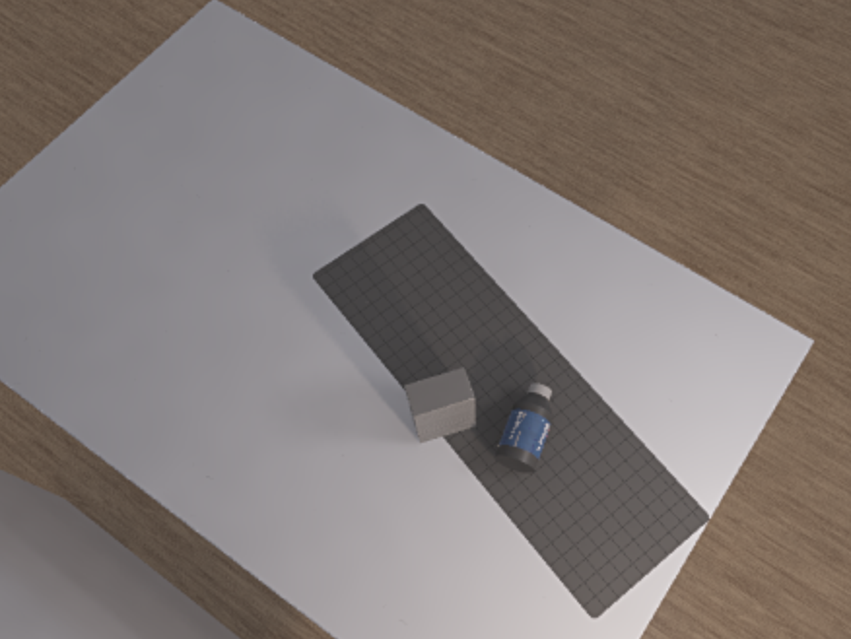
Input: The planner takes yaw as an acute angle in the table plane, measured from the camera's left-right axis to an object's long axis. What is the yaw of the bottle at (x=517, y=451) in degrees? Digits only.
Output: 69
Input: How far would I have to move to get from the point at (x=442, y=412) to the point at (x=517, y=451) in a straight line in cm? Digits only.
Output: 10.8
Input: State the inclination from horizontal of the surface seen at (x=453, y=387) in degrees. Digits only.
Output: 0
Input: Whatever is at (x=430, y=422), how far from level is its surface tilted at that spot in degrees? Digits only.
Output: 89
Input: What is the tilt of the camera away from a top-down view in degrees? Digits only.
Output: 27
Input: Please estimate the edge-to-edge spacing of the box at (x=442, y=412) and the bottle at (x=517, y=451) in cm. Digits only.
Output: 4.0
